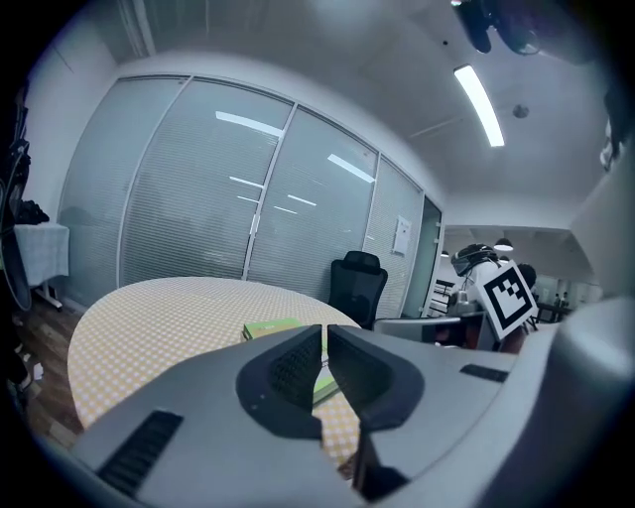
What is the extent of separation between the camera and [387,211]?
5.527ft

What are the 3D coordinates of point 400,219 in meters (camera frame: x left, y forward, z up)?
(-1.065, 1.803, 0.443)

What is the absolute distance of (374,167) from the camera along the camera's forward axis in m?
1.538

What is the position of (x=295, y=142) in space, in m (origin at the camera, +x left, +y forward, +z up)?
(0.212, 1.130, 0.978)

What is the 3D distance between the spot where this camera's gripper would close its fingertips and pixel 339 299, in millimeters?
1202

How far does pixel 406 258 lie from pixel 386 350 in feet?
7.332

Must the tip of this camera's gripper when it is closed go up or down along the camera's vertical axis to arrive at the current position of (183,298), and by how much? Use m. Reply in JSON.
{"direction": "down", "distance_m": 0.119}

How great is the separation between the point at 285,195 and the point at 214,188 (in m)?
0.545

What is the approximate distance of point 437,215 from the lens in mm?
2475

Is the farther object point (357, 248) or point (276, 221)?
point (357, 248)

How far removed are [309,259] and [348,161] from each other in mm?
1080

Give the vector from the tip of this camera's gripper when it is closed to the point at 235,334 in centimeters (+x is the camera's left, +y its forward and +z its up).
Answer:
(24.9, 25.7, -18.2)

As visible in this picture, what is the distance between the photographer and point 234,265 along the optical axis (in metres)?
1.045

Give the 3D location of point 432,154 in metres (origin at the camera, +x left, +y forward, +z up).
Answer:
(-2.060, 2.048, 1.816)

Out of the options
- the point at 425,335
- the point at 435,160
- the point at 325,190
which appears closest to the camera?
the point at 425,335

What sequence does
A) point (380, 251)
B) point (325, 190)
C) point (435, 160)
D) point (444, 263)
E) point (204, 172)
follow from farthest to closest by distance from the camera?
point (444, 263)
point (435, 160)
point (380, 251)
point (325, 190)
point (204, 172)

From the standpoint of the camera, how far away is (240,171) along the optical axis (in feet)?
3.222

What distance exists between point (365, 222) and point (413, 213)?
0.995 metres

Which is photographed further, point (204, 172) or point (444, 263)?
point (444, 263)

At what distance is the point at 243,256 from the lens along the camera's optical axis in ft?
3.511

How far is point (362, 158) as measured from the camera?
1456 mm

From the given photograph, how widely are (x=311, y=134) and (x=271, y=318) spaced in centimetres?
151.5

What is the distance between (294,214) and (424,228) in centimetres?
252.9

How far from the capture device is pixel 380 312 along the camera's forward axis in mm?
1826

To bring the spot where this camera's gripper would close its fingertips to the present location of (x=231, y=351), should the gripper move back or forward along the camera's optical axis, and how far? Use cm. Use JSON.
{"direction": "back", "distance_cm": 4.8}

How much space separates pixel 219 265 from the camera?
0.994 metres

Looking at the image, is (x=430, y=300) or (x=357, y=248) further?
(x=430, y=300)
